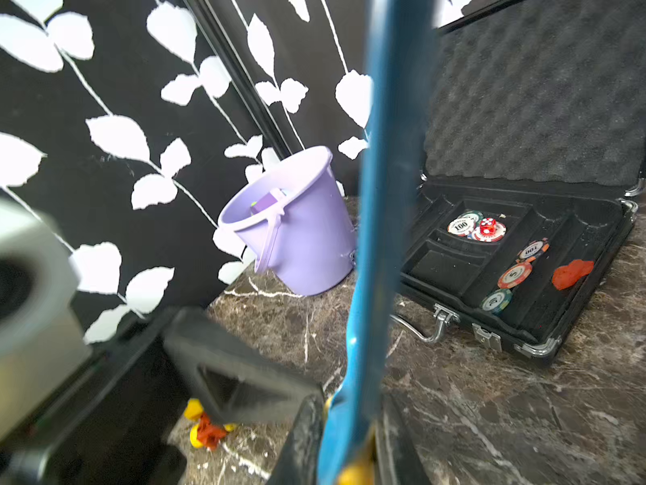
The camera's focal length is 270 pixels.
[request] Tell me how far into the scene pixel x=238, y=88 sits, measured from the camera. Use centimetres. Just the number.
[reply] 72.9
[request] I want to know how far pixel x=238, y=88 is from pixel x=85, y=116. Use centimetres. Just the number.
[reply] 32.3
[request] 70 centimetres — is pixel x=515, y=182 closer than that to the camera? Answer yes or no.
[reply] Yes.
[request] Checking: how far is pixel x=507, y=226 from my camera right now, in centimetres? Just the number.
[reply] 35.8
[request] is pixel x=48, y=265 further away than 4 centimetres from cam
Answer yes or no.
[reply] Yes.
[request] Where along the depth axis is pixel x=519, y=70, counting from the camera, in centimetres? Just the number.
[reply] 31.3
